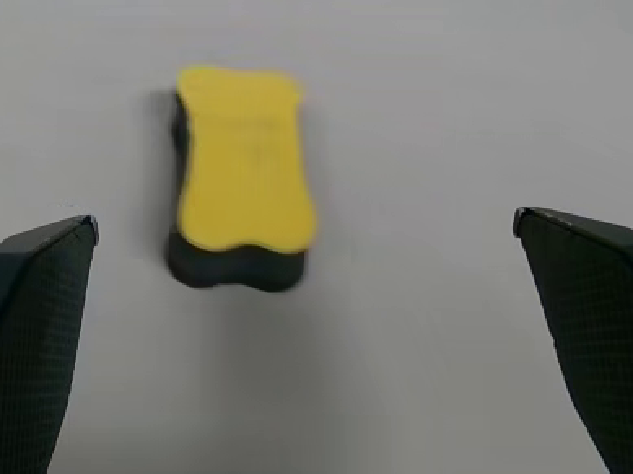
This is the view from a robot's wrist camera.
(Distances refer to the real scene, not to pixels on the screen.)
(1) Say how far the spot at pixel (x=130, y=241) is from the spot at pixel (x=270, y=241).
Solution: About 3.9 centimetres
(2) Seen from the camera, which is farther off, the spot at pixel (x=130, y=241) or the spot at pixel (x=62, y=285)?
Solution: The spot at pixel (x=130, y=241)
(3) So how far away from us is the spot at pixel (x=583, y=331) in this picture?
Solution: About 9.0 centimetres
(4) Is the spot at pixel (x=82, y=246) more than 3.9 centimetres from where the picture was taken? Reply YES or NO.
Solution: YES
(5) Depth to the spot at pixel (x=270, y=241), please.
Solution: About 14.6 centimetres
(6) Where along the depth axis is the spot at pixel (x=12, y=160), counting from the camera?
Solution: About 16.4 centimetres
(7) depth of the spot at pixel (x=316, y=448)
Solution: About 13.6 centimetres
